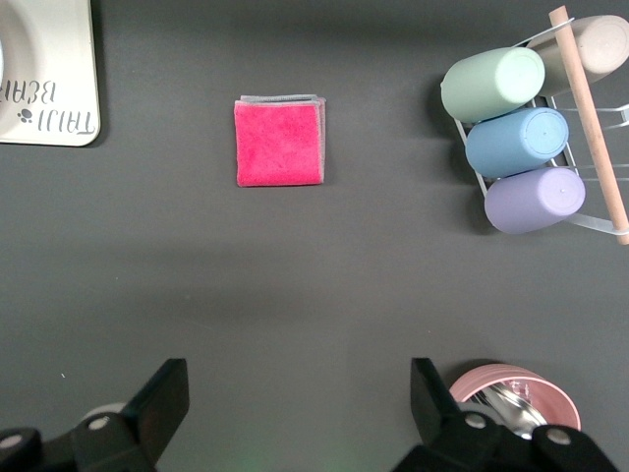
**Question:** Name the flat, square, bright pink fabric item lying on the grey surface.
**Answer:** A folded cloth

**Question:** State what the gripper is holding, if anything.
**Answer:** The gripper isn't holding anything.

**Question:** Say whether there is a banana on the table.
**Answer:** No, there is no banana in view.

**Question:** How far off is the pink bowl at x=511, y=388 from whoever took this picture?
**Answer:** approx. 588mm

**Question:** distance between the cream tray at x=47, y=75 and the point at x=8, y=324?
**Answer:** approx. 391mm

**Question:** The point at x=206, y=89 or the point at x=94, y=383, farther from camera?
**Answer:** the point at x=94, y=383

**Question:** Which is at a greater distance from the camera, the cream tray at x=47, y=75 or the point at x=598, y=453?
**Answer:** the cream tray at x=47, y=75

